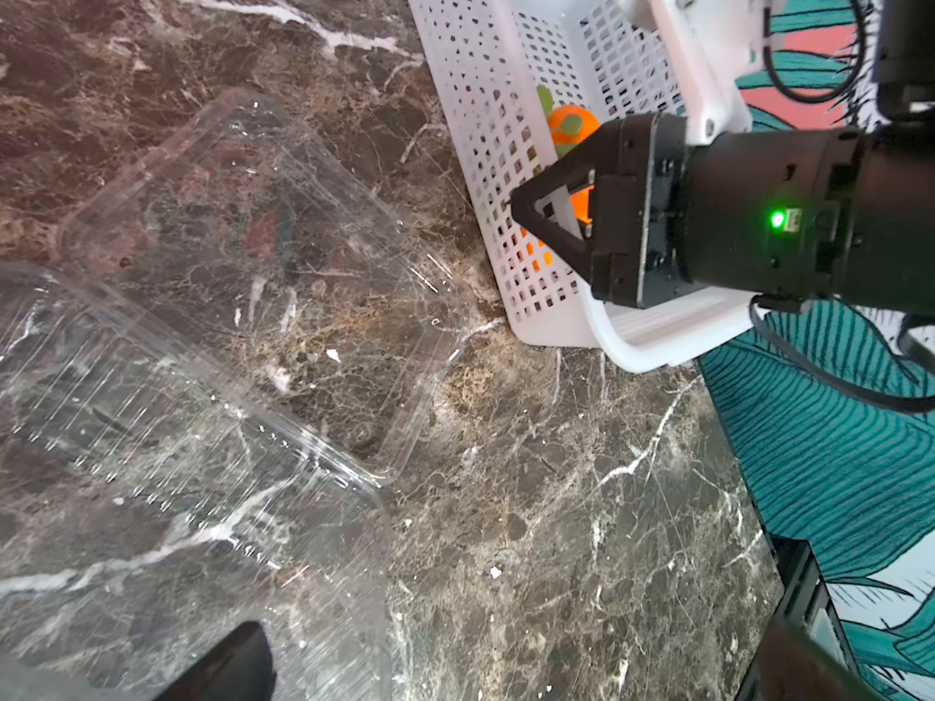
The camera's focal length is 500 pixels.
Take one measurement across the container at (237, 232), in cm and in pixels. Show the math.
Physical span ≈ 13.1 cm
Edges: (219, 363), (351, 175)
Span in the image = sqrt((351 - 219)^2 + (363 - 175)^2) = 230 px
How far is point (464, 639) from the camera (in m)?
0.29
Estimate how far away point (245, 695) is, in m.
0.09
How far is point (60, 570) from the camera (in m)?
0.19
